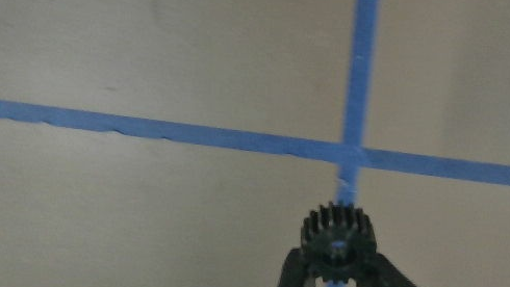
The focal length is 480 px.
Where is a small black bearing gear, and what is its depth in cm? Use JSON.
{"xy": [338, 248], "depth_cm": 14.5}
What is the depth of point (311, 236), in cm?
14.6
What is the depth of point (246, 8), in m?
0.213
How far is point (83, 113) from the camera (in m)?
0.237
